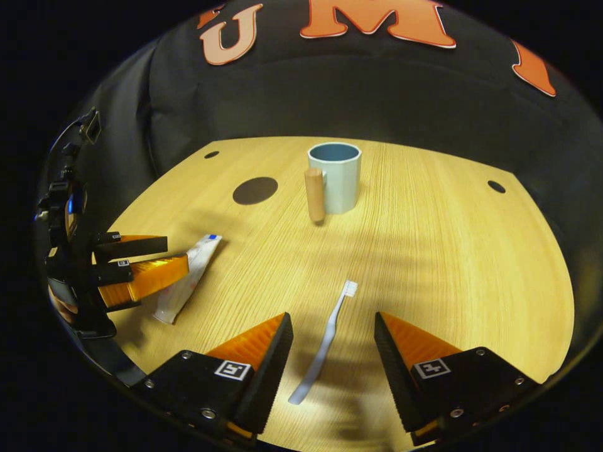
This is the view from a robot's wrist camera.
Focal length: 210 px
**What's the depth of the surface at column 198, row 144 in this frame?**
Roughly 68.3 cm

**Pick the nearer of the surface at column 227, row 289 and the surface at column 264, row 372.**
The surface at column 264, row 372

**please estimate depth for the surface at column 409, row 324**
Roughly 10.6 cm

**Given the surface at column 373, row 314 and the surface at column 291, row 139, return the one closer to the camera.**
The surface at column 373, row 314

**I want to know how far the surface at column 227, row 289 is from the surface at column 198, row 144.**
Roughly 73.2 cm

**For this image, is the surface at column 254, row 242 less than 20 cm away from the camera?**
No

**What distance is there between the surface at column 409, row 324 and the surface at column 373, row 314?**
Roughly 7.9 cm

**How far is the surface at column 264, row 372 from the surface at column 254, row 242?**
Roughly 22.1 cm

